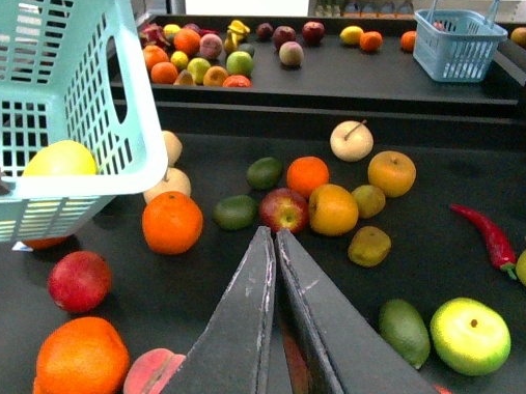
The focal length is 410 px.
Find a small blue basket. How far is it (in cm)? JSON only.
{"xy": [454, 47], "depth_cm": 134.1}
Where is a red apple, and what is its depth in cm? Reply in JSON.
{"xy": [283, 208], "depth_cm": 66.9}
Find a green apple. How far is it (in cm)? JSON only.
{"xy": [470, 335], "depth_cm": 48.0}
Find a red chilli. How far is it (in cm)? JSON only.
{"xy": [486, 232], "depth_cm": 67.7}
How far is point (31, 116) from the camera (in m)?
0.55
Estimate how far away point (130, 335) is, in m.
0.54
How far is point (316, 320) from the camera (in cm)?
6.9
